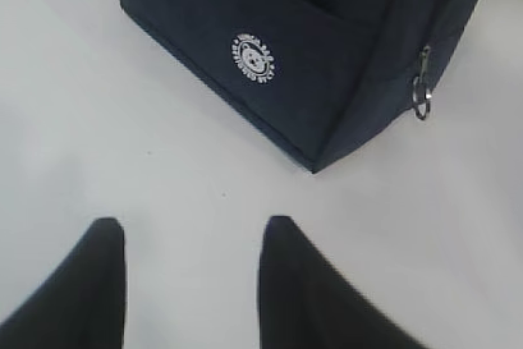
- the round white logo left or right of hand: right
- the round white logo offset from the fingertips along pointing direction: 27 cm
